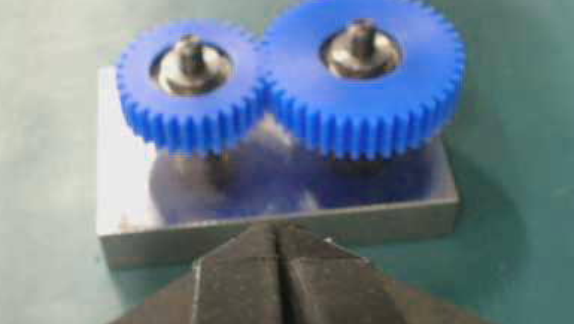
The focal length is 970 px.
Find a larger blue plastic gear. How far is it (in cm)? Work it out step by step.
Position in the image: (386, 115)
Edge pixels: (264, 74), (462, 74)
Size in the image = 462 − 264 = 198 px
True size ≈ 7.9 cm
Depth = focal length × true size ÷ size in the image = 970 × 7.9 ÷ 198 = 38.7 cm
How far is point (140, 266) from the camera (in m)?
0.41
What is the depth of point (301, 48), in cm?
39.5
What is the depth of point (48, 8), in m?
0.52
